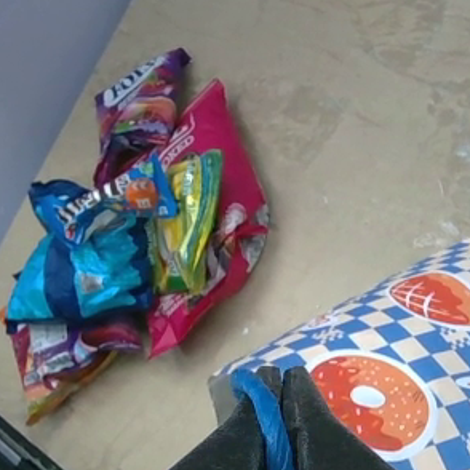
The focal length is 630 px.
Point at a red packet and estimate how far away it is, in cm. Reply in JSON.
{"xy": [207, 127], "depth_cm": 65.3}
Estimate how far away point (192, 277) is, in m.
0.578
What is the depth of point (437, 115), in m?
0.591
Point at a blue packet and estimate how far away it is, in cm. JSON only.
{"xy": [101, 277], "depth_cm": 59.5}
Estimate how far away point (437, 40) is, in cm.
61.3
